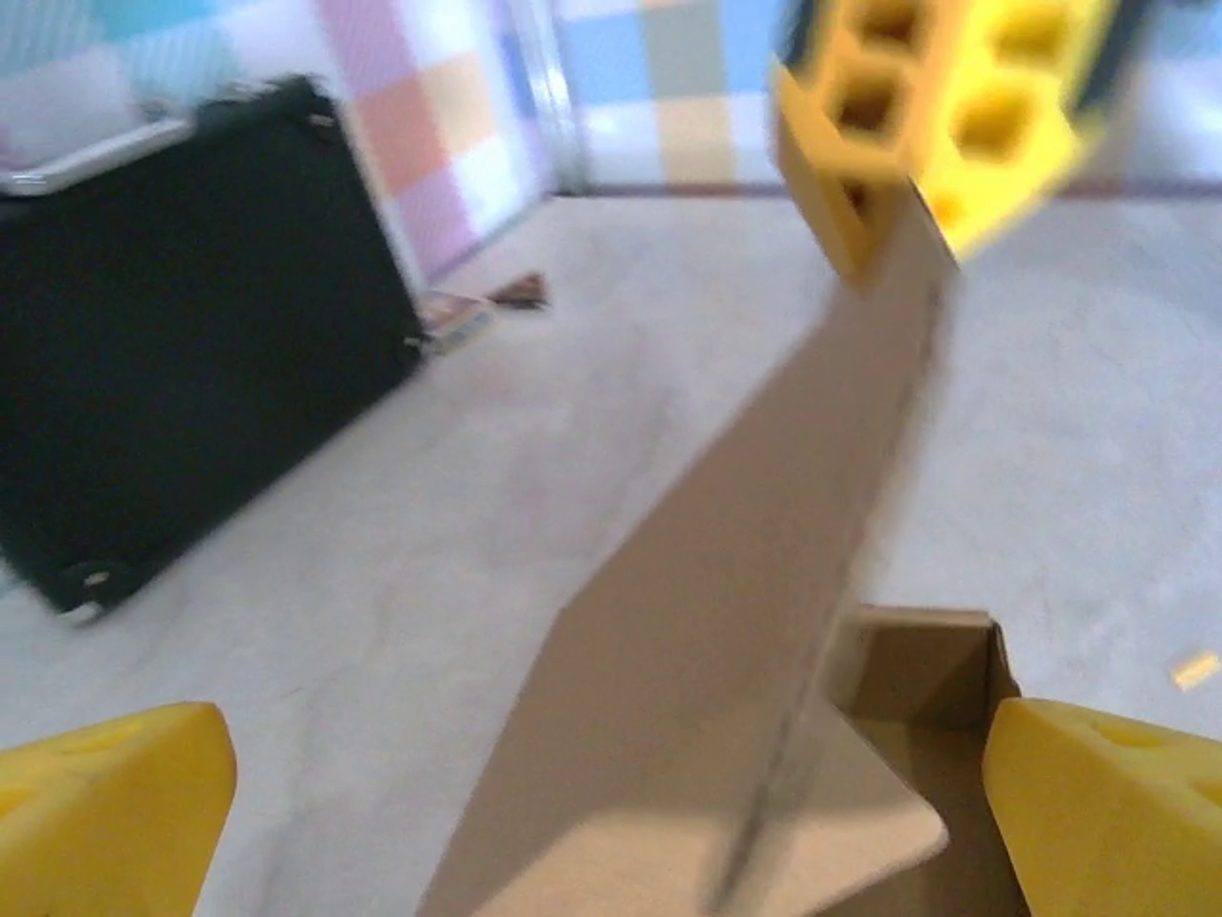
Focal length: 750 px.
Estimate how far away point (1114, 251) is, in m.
0.506
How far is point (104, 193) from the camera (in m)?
0.371
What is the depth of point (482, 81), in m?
0.776
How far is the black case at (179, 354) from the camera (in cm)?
42.2
